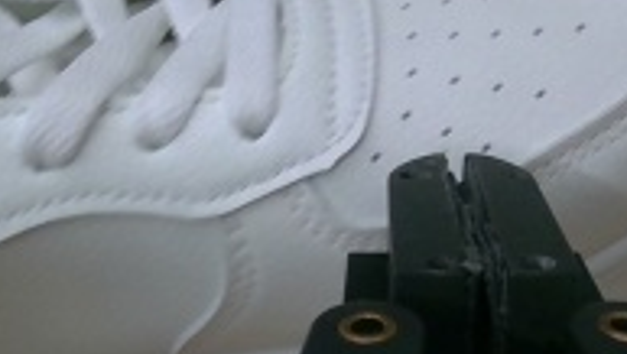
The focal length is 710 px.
What's the distance to point (258, 284) from the camera position? In cm, please. A rough figure will do.

12 cm

Range to point (216, 332)? In cm, please. A rough figure will do.

13 cm

So how far is point (579, 21) from point (147, 202)? In cm, please. A rough figure will do.

8 cm

I want to know how far point (147, 202) is from the camera. In cm, please. A rough figure will do.

11 cm

Point (414, 112) closer than 15 cm to the lens?

Yep

Where along the depth axis is point (365, 173), counting from the camera? In cm, please. A rough figure will do.

11 cm

Give me the depth of point (505, 313). In cm, please. A rough figure will do.

7 cm

For the log: distance between point (414, 112) and point (216, 332)? In cm, please. A rough figure will do.

5 cm

